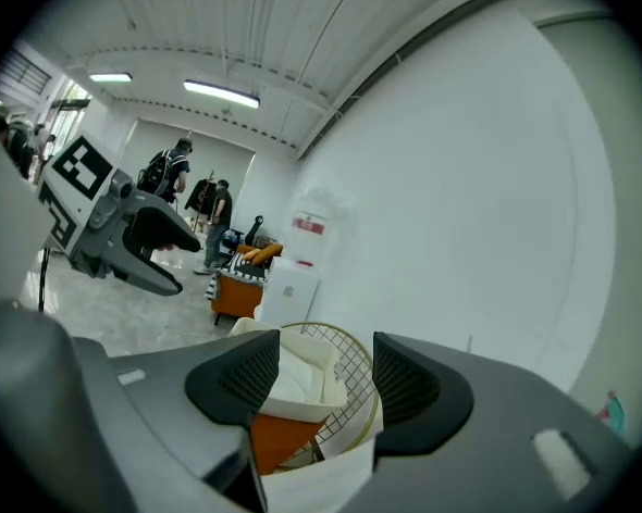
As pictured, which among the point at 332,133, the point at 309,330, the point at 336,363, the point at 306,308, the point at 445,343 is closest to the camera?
the point at 445,343

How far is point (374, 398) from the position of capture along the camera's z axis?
0.375 metres

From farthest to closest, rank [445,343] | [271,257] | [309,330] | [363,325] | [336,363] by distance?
[271,257], [309,330], [363,325], [336,363], [445,343]

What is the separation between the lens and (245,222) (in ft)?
11.081

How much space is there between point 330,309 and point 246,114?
376.9cm

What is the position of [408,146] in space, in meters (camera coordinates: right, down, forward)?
(0.385, -0.490, 0.584)

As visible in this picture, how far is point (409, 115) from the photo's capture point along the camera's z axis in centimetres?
60.6

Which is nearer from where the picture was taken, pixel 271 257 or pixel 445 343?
pixel 445 343

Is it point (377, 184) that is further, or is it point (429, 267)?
point (377, 184)

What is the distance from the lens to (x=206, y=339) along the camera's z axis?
107.1cm

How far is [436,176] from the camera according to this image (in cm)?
43.7

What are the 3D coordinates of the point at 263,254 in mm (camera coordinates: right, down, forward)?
(-846, -23, 2351)

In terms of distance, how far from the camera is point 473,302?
0.904ft

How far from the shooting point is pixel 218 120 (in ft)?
9.131

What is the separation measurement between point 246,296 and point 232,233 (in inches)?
88.08

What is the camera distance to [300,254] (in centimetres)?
96.8

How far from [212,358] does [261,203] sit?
3.805m

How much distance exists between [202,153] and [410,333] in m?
4.599

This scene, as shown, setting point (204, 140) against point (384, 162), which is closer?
point (384, 162)

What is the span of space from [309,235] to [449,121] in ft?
2.814

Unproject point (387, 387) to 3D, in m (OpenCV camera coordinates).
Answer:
(0.035, 0.070, 0.070)

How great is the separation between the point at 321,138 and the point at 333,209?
224.7 centimetres

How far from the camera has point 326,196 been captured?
92.7 cm
